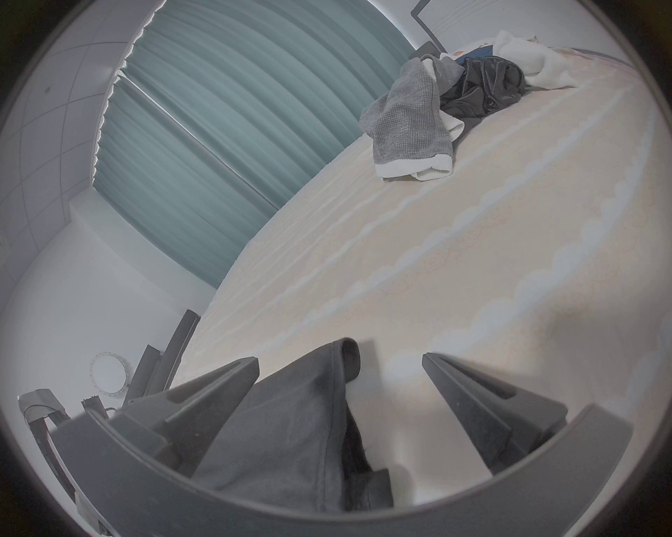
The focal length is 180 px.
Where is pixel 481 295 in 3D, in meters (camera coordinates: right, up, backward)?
(0.082, -0.015, -0.085)

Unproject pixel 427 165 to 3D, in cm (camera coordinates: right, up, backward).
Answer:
(10.6, 11.9, -17.8)

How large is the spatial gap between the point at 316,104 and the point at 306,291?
4.765 feet

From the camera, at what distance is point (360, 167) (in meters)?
0.417

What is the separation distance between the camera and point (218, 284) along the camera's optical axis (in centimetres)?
225.5

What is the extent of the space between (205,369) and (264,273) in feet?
0.923

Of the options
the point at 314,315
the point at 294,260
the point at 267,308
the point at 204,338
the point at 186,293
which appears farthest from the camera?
the point at 186,293

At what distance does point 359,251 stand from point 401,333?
4.22 inches

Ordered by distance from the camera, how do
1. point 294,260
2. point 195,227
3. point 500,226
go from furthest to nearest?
point 195,227 → point 294,260 → point 500,226

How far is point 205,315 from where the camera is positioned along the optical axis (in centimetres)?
86.1

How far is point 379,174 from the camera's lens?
0.859ft

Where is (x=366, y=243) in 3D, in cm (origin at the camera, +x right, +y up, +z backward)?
(3.4, 2.7, -19.5)

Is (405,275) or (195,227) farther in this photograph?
(195,227)

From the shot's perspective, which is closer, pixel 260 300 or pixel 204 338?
pixel 260 300

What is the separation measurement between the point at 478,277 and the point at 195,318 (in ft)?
8.793

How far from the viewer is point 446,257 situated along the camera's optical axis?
0.383 ft

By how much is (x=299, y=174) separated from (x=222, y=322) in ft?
4.316

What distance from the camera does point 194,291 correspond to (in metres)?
2.033

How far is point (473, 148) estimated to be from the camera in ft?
0.522

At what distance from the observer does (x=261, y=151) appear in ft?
4.068

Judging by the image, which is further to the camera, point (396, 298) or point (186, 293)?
point (186, 293)

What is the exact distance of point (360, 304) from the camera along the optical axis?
15.0 cm

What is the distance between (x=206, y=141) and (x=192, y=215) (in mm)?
811
